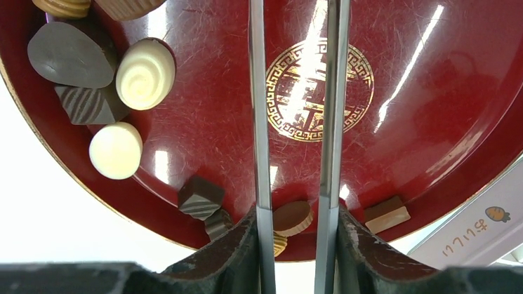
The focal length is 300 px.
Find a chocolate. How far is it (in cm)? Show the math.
Pixel: (145, 74)
Endpoints: (127, 106), (164, 45)
Span in the image = √((164 − 127)² + (106 − 45)²) = 71 px
True span ≈ 3.7 cm
Distance = focal length × true span ÷ span in the image = 300 × 3.7 ÷ 71 = 15.6 cm
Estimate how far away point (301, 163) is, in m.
0.22
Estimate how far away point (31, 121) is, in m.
0.15
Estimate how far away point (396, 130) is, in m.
0.22
